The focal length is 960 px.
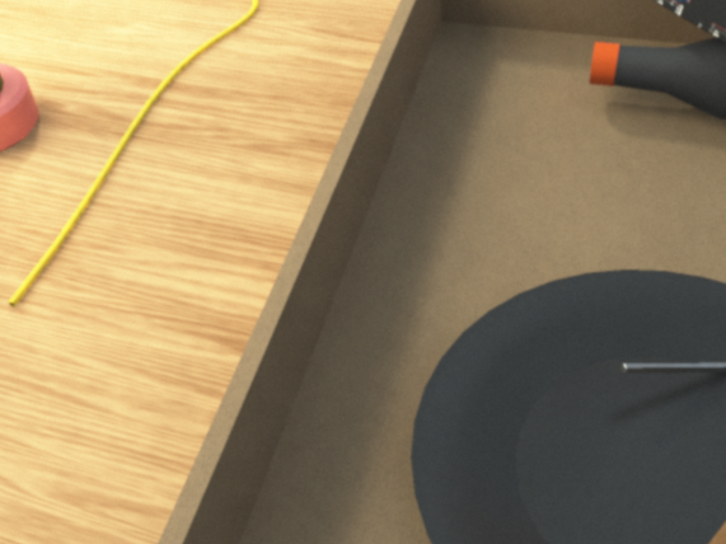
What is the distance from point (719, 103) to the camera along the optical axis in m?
0.667

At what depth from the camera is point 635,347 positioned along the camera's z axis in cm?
55.5

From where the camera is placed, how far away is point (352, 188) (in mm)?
608

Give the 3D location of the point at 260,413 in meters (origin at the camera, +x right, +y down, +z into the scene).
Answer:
(-0.053, 0.073, 0.494)

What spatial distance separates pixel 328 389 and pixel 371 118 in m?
0.184

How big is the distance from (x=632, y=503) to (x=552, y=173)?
0.259m

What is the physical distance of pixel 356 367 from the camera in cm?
56.6

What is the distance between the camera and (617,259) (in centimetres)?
61.1

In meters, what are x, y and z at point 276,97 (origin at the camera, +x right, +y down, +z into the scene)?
(-0.068, -0.137, 0.756)

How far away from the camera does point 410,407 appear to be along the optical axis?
54.4 cm

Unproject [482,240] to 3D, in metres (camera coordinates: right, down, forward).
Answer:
(0.078, -0.020, 0.630)

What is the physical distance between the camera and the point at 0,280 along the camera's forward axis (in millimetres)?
639

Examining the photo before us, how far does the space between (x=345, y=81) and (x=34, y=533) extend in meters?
0.417

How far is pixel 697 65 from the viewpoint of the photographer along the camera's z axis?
2.185 feet

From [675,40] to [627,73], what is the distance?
0.348ft

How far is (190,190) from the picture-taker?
0.688 metres
